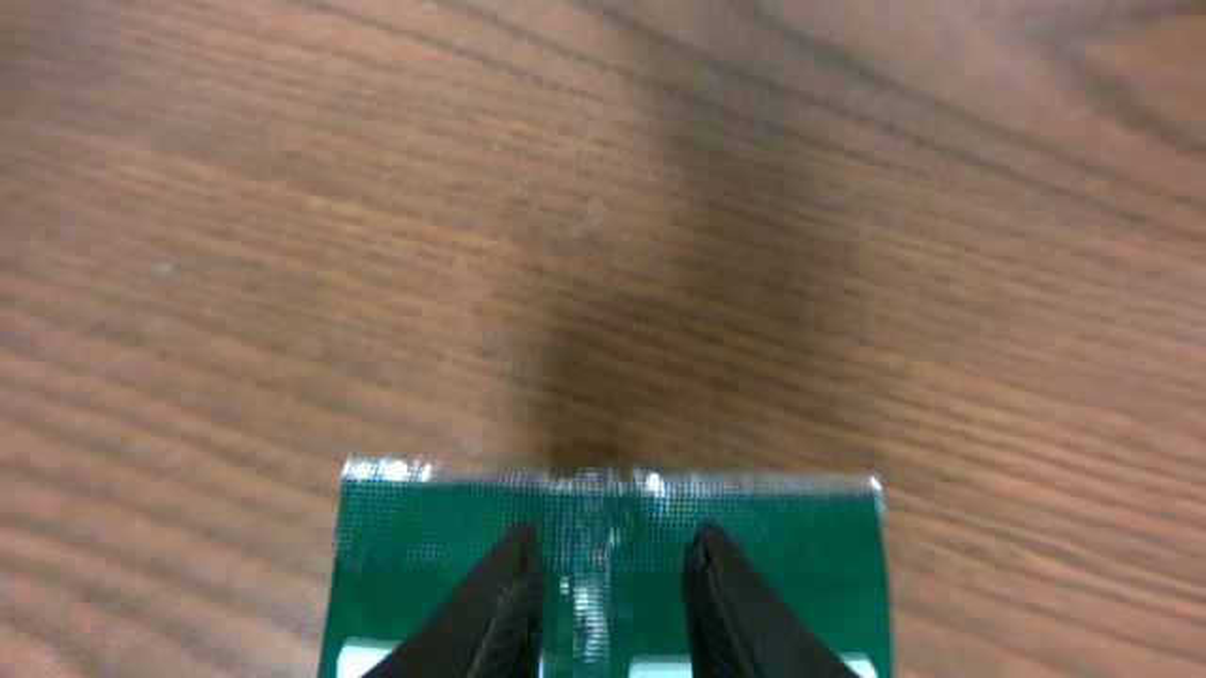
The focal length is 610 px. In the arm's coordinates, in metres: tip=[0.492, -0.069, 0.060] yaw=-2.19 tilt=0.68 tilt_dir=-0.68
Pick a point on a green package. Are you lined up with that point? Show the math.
Green package: at (428, 515)
Going straight down, the gripper lands at: (590, 525)
Gap right in the image ≈ -0.042 m
Gap up in the image ≈ 0.002 m
Image right, in the arm's axes = (cos(yaw), sin(yaw)) = (cos(-2.19), sin(-2.19)) = (-0.580, -0.814)
Image up, in the arm's axes = (-sin(yaw), cos(yaw)) = (0.814, -0.580)
Move = gap right × image right + gap up × image up = -0.042 × (-0.580, -0.814) + 0.002 × (0.814, -0.580) = (0.026, 0.033) m
Goal = tip + move = (0.492, -0.069) + (0.026, 0.033) = (0.518, -0.036) m
Length of the move = √(0.026² + 0.033²) = 0.042 m
Lined up (within 0.02 m)? 0.042 ≥ 0.02, so no
